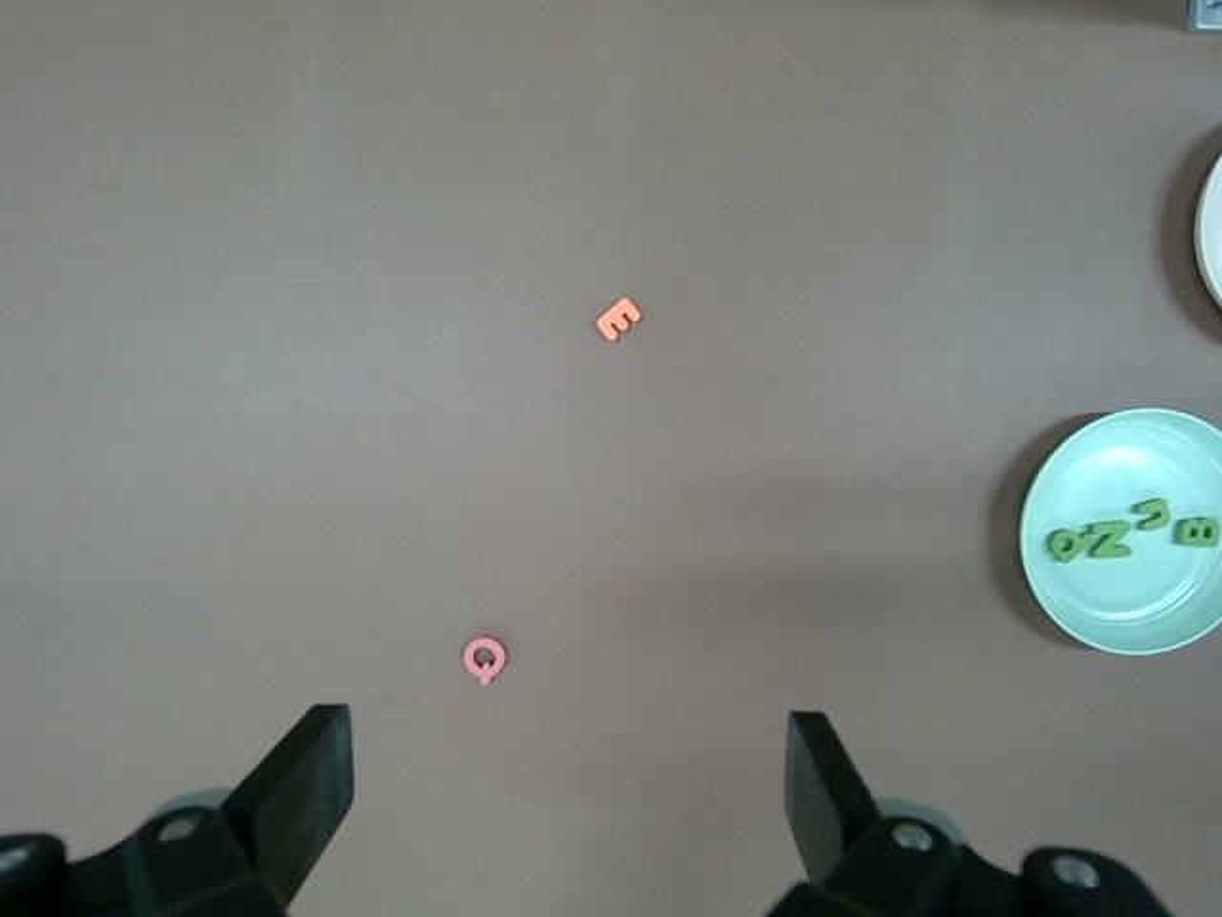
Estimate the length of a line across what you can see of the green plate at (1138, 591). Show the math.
True size ≈ 19.4 cm
Edge pixels: (1120, 413), (1120, 652)
Apparent size = 652 - 413 = 239 px
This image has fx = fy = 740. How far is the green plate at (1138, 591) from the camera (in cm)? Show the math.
Depth = focal length * true size / apparent size = 740 * 19.4 / 239 = 60.1 cm
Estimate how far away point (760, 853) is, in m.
0.619
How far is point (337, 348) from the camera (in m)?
0.583
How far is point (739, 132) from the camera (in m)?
0.581
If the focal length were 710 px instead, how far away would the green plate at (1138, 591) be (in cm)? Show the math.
Depth = focal length * true size / apparent size = 710 * 19.4 / 239 = 57.6 cm
